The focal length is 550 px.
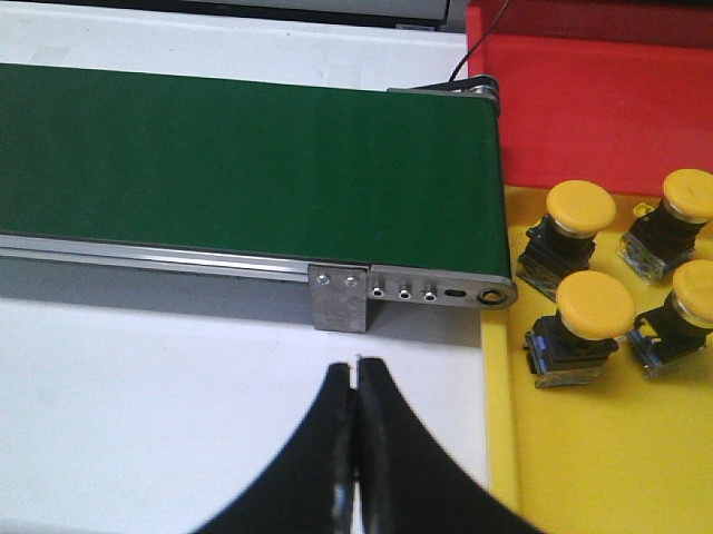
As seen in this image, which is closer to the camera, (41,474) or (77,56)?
(41,474)

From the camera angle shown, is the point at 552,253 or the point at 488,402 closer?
the point at 488,402

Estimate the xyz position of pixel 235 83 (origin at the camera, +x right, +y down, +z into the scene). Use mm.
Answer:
(-82, -119, 386)

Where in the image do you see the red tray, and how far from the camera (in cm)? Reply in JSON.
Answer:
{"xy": [603, 99], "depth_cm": 49.2}

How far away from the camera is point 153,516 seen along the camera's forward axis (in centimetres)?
28.9

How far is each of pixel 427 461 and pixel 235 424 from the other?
263mm

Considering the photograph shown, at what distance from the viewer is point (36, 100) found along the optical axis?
0.374 metres

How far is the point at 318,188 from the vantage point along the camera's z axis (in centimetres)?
33.0

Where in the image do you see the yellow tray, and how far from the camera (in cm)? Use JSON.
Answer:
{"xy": [624, 455], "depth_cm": 30.5}

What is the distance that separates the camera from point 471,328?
0.355 m

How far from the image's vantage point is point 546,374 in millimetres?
310

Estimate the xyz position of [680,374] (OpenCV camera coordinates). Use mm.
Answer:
(197, 72, 334)

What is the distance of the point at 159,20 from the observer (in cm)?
56.6

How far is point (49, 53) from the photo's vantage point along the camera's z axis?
0.533m

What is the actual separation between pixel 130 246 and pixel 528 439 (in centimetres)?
24.7

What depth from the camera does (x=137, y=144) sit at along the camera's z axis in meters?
0.351

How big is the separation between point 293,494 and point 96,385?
0.306m

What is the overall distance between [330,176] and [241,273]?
81 mm

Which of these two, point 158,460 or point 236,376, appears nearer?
point 158,460
